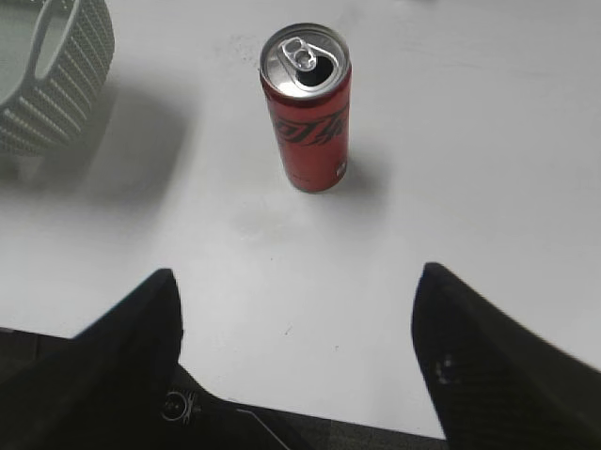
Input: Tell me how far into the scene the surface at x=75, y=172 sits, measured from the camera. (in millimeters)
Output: approx. 413 millimeters
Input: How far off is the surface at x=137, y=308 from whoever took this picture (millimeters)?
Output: approx. 96 millimeters
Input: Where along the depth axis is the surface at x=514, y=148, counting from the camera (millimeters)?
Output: approx. 381 millimeters
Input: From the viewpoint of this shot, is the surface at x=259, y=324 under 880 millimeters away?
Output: yes
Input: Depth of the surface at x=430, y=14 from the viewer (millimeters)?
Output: approx. 434 millimeters
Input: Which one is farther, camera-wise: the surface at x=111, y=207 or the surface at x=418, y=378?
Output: the surface at x=111, y=207
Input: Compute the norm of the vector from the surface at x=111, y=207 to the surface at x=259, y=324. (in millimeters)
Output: approx. 165 millimeters
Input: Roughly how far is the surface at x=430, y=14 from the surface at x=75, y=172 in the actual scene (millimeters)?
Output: approx. 358 millimeters
